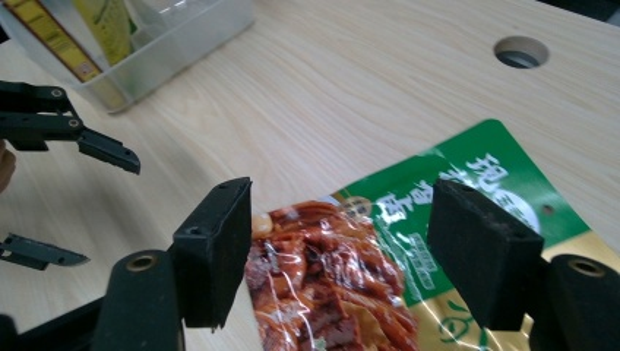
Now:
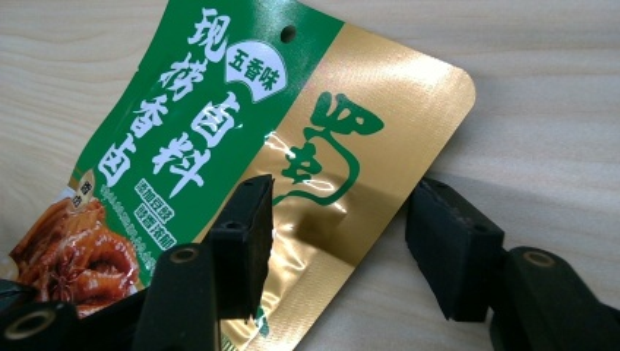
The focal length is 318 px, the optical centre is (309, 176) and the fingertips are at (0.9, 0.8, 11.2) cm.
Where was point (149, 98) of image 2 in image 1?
[428, 182]
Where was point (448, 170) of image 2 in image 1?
out of view
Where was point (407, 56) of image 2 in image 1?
out of view
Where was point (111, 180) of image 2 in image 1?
[388, 218]
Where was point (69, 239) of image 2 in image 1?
[338, 235]
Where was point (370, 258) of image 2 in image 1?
out of view
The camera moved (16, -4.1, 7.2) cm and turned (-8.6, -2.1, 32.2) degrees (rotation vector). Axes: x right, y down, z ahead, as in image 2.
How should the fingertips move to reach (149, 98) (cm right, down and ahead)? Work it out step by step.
Same point in image 1: (428, 182)
Lens distortion: small
Corrected for the turn = (428, 182) rotated by (8.6, 2.1, -32.2) degrees = (415, 66)
Shift in x = 415 - 149 = 266 px
Pixels from centre = 415 - 309 = 106 px
Depth = (focal length * move right - pixels from centre * move ahead) / shift = (318 * 16 - 106 * 7.2) / 266 = (5088 - 763.2) / 266 = 4324.8 / 266 = 16.3 cm
Right of the camera = (x - centre x) * depth / focal length = (149 - 309) * 16.3 / 318 = -8.2 cm
Down from the camera = (y - centre y) * depth / focal length = (98 - 176) * 16.3 / 318 = -4.0 cm
From the fingertips = (right, down, depth) - fingertips = (-8.2, -4.0, 16.3) - (0.9, 0.8, 11.2) = (-9.1, -4.8, 5.1) cm
If I closed now, would that point be between the fingertips? no
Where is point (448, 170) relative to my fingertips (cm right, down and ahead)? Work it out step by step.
Same point in image 1: out of view, so can't triangulate
Estimated depth: about 10.9 cm
Right of the camera = (x - centre x) * depth / focal length = (448 - 309) * 10.9 / 318 = 4.8 cm
Down from the camera = (y - centre y) * depth / focal length = (170 - 176) * 10.9 / 318 = -0.2 cm
From the fingertips = (right, down, depth) - fingertips = (4.8, -0.2, 10.9) - (0.9, 0.8, 11.2) = (3.9, -1.0, -0.3) cm
If I closed now, would that point be between the fingertips? maybe
